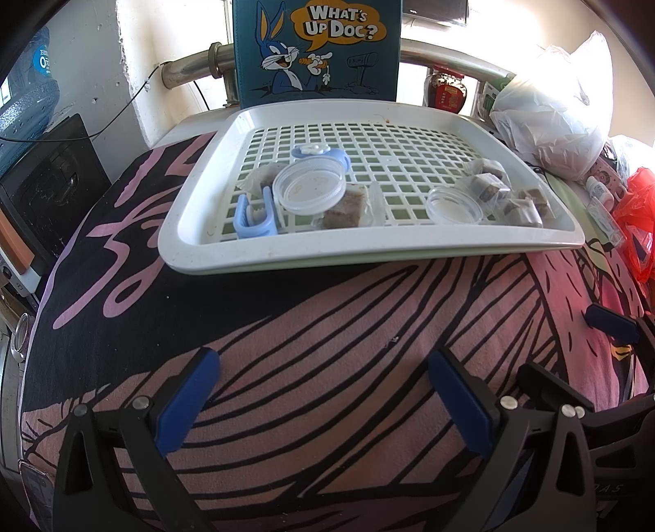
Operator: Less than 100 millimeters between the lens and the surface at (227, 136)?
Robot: No.
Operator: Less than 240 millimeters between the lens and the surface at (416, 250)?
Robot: Yes.
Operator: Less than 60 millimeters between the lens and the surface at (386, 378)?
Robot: No.
